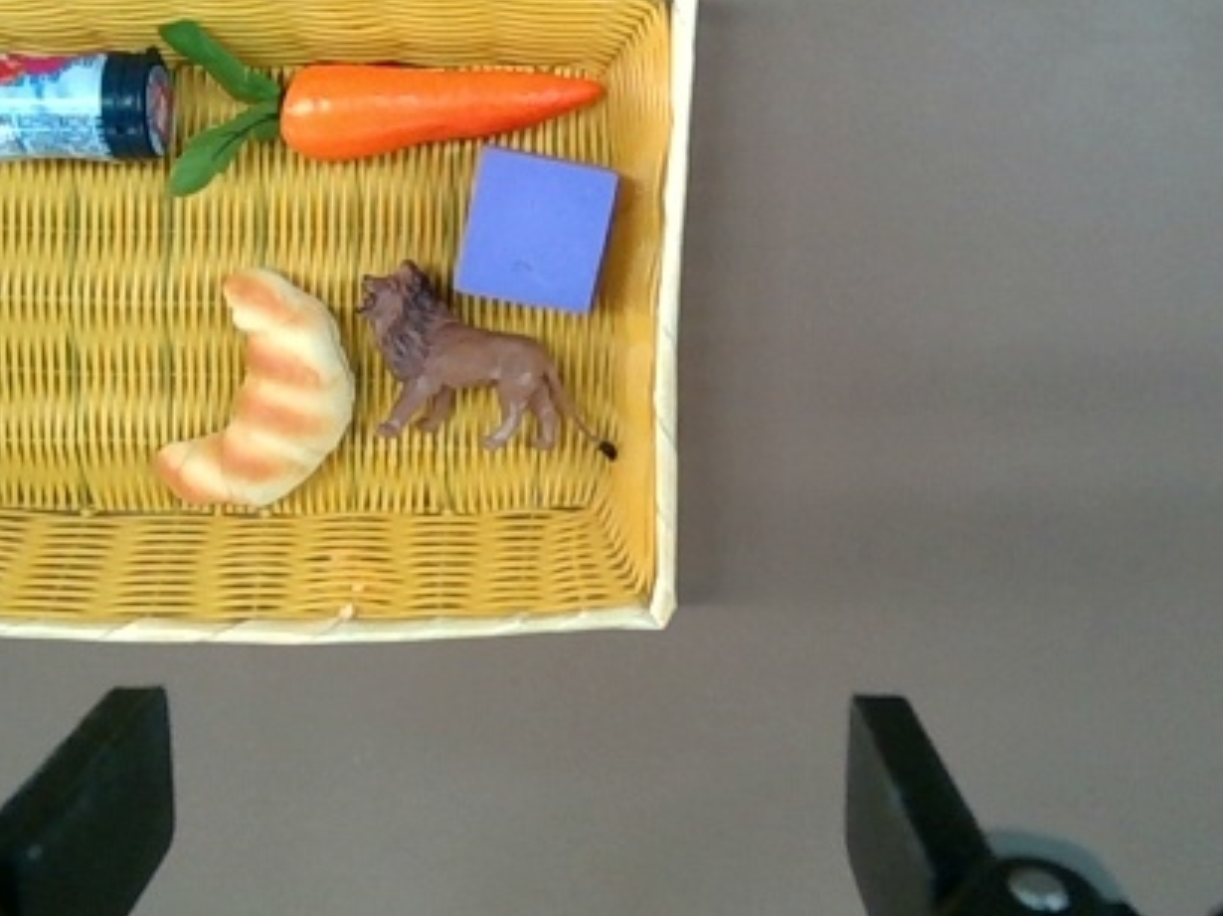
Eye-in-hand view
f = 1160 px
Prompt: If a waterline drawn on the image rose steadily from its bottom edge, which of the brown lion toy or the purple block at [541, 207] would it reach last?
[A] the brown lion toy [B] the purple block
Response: [B] the purple block

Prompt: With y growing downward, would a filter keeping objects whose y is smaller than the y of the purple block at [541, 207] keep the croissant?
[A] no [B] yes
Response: [A] no

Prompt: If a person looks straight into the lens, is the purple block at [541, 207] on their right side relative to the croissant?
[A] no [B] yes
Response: [A] no

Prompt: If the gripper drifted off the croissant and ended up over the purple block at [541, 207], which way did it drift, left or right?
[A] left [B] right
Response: [B] right

